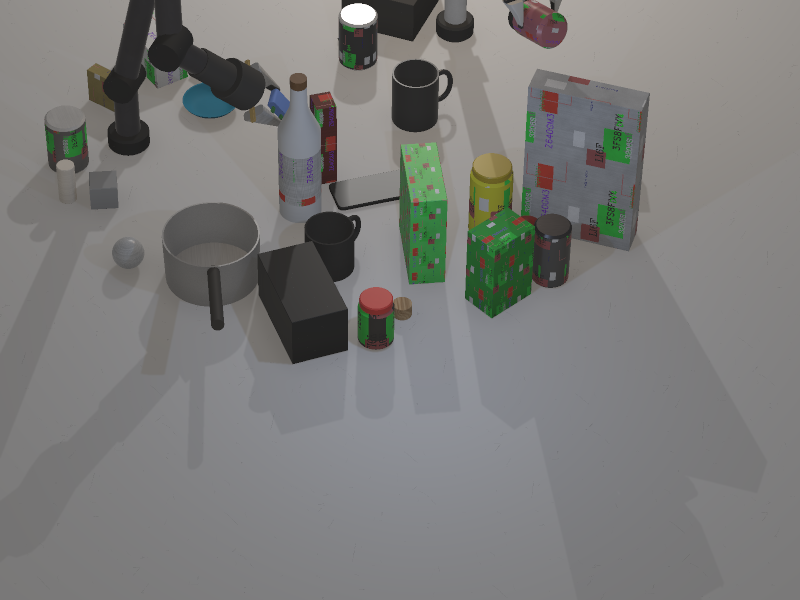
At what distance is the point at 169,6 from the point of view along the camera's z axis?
464.7 centimetres

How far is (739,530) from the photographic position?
438.1cm

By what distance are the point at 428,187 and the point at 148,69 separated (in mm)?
760

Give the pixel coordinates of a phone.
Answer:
[366, 190]

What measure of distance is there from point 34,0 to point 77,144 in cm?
54.3

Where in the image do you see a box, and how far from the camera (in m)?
(328,133), 4.908 m

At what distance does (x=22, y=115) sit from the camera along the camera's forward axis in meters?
5.120

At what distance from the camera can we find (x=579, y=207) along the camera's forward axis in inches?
190.24

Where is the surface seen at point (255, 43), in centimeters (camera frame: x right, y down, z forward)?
(-27.9, -49.5, 528.8)

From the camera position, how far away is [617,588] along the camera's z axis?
14.069ft

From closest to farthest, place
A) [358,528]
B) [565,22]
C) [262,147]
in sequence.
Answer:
[358,528] → [565,22] → [262,147]

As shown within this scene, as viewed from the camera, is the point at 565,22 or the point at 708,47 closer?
the point at 565,22

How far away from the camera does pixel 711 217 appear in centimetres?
493.3

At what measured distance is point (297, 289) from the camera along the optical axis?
182.56 inches

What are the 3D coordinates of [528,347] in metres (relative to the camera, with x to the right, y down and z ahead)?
(0.220, 0.081, 4.682)

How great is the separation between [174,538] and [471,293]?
73.4 cm

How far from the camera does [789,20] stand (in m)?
5.362

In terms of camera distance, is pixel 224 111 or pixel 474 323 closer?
pixel 474 323

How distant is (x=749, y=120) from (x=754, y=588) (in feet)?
3.804
